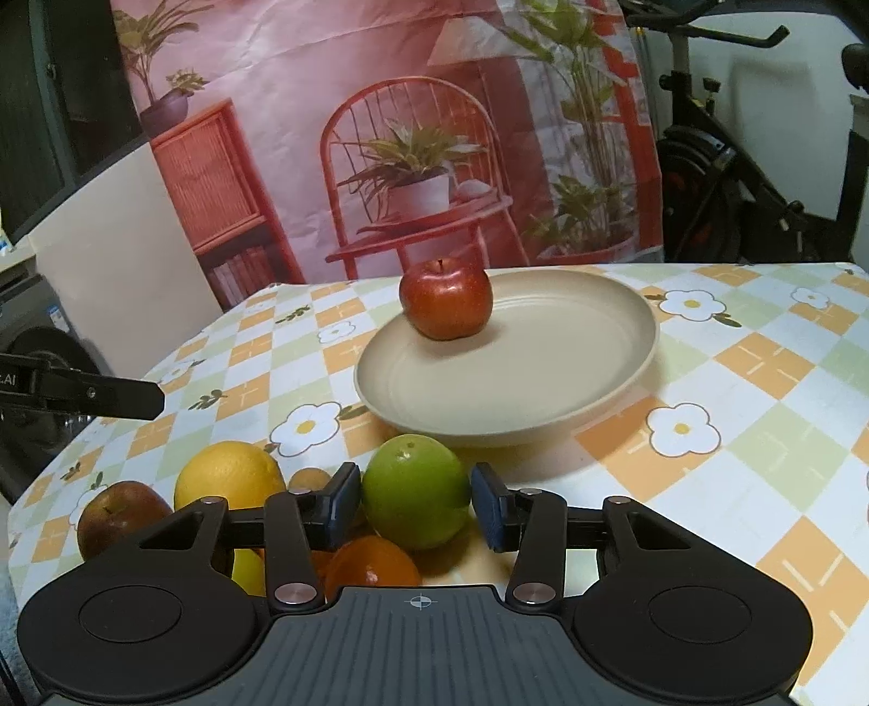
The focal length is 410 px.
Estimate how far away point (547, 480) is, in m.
0.18
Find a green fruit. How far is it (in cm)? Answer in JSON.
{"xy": [414, 481], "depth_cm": 13.2}
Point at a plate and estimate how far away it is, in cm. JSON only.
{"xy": [565, 339], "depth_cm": 25.7}
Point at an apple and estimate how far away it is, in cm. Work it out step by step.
Pixel: (445, 295)
Edge pixels: (402, 307), (491, 290)
Apparent size = √((491 - 402)² + (307 - 290)²) = 91 px
Physical size ≈ 6.5 cm
Distance = focal length · physical size / apparent size = 410 · 6.5 / 91 = 29.3 cm
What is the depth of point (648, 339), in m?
0.20
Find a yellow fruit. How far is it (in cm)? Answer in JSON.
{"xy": [239, 471], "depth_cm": 17.2}
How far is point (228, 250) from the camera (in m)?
0.80
